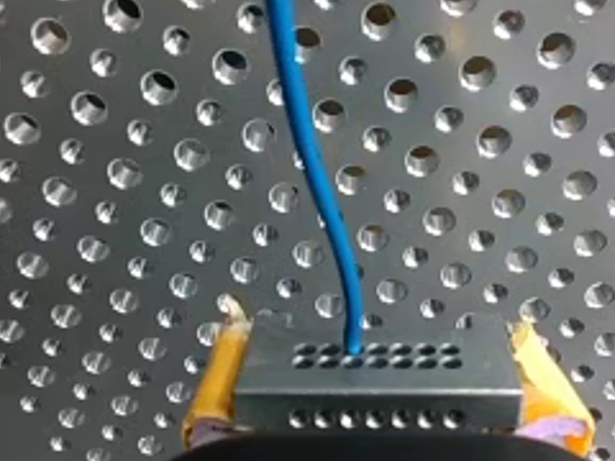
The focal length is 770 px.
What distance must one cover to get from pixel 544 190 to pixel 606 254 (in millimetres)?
30

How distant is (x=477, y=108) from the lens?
0.202 meters

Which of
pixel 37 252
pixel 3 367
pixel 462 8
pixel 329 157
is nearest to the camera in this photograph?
pixel 462 8

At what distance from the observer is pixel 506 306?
0.235 metres

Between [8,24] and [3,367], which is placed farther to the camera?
[3,367]

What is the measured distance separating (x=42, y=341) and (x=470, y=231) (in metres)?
0.140

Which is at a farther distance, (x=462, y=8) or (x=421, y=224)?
(x=421, y=224)

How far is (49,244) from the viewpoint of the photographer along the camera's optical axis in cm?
23.3

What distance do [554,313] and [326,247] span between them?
75 mm

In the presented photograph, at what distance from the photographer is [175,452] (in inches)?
10.96

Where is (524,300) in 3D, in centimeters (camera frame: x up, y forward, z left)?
(-2.2, 23.4, -6.7)

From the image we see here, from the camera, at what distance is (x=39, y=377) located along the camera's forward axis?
26.5 cm

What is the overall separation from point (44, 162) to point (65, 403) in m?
0.092

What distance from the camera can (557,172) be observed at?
0.689 feet

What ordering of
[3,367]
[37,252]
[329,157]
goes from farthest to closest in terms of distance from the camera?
[3,367] > [37,252] > [329,157]

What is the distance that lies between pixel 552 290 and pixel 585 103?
0.061 meters

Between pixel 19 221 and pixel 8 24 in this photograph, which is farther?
pixel 19 221

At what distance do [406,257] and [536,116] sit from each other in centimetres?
5.7

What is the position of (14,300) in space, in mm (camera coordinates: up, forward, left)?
(-22, 247, 91)

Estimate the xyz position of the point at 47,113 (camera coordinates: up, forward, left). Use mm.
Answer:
(31, 211, 69)

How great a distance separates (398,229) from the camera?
0.223m

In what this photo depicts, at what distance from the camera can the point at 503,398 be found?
10.1 cm

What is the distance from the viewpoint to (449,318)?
240mm
